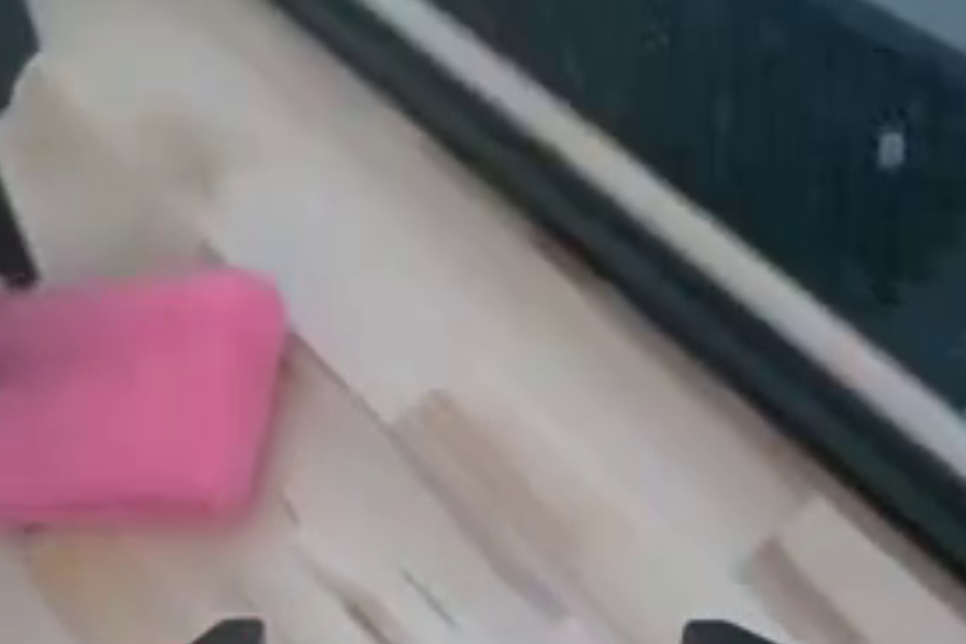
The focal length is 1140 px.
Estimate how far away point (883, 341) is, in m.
0.678
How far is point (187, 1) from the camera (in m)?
0.507
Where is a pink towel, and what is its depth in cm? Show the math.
Position in the image: (117, 435)
Endpoints: (71, 290), (79, 521)
Size in the image = sqrt((79 - 71)**2 + (521 - 290)**2) = 231 px
Actual size ~ 8.6 cm
Depth = focal length * actual size / size in the image = 1140 * 8.6 / 231 = 42.4 cm
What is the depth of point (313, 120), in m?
0.468
